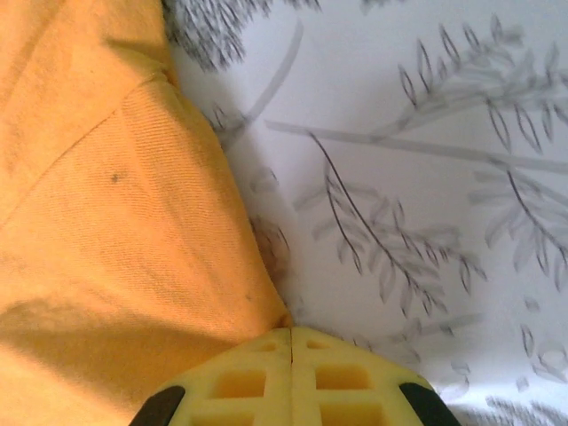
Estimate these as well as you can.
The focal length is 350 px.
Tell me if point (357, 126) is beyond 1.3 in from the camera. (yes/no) yes
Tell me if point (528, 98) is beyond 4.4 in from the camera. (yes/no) no
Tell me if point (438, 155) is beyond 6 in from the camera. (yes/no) no
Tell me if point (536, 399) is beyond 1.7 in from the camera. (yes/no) yes
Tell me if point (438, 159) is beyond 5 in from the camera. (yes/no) no
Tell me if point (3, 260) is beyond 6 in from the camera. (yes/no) no
